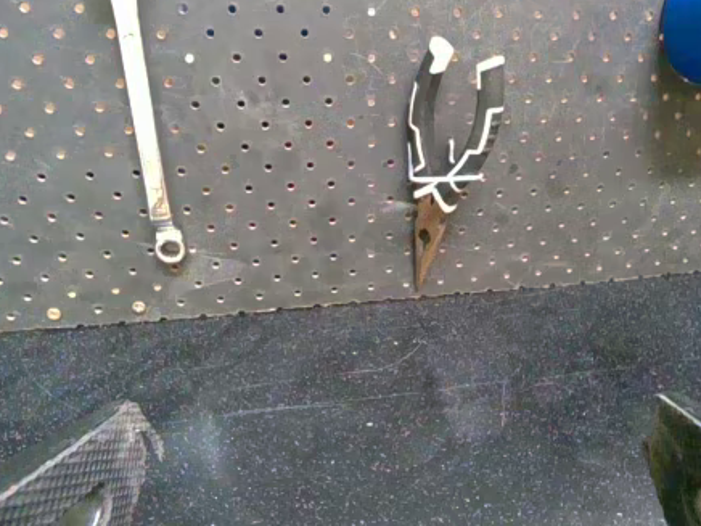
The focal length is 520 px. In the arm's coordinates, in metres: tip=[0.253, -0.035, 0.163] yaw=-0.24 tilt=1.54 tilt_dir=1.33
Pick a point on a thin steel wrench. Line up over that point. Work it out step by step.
Thin steel wrench: at (137, 92)
Going straight down, the gripper lands: below the picture
Gap right in the picture ~ -0.151 m
Gap up in the picture ~ 0.213 m
Picture right, in the arm's axes = (cos(yaw), sin(yaw)) = (cos(-0.24), sin(-0.24)) = (0.971, -0.238)
Picture up, in the arm's axes = (-sin(yaw), cos(yaw)) = (0.238, 0.971)
Move = gap right * picture right + gap up * picture up = -0.151 * (0.971, -0.238) + 0.213 * (0.238, 0.971) = (-0.096, 0.243) m
Goal = tip + move = (0.253, -0.035) + (-0.096, 0.243) = (0.157, 0.208) m
Distance to move = sqrt((-0.096)**2 + 0.243**2) = 0.261 m
Lined up already (within 0.02 m)? 0.261 >= 0.02, so no
